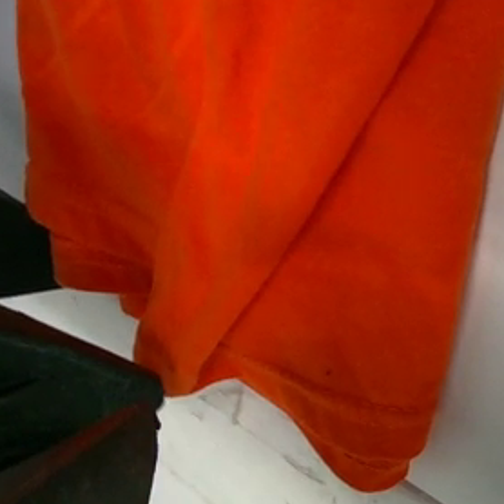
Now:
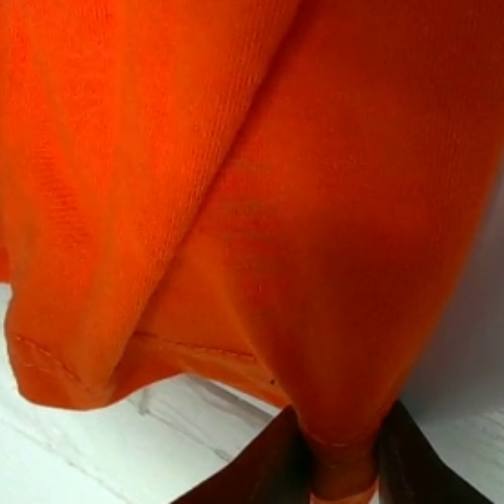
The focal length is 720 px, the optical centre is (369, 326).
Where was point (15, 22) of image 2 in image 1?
[188, 150]
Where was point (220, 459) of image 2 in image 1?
[286, 464]
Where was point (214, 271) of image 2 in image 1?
[292, 309]
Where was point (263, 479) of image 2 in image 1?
on the gripper
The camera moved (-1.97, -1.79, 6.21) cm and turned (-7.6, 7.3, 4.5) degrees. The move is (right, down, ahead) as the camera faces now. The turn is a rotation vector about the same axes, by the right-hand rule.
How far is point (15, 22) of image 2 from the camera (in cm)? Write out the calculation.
Match in image 1: (188, 150)
Lens distortion: too large to triangulate
Estimated depth ≈ 11.8 cm
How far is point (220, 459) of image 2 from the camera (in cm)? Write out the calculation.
Match in image 1: (286, 464)
Lens distortion: small
Corrected for the turn = (286, 464) rotated by (7.6, -7.3, -4.5) degrees = (201, 379)
Disparity in y = 379 - 459 = -80 px
Pixels from centre = 379 - 326 = 53 px
Depth = (focal length * move down - pixels from centre * move ahead) / disparity = (720 * (-1.79) - 53 * 6.21) / (-80) = (-1288.8 - 329.13) / (-80) = -1617.93 / (-80) = 20.2 cm
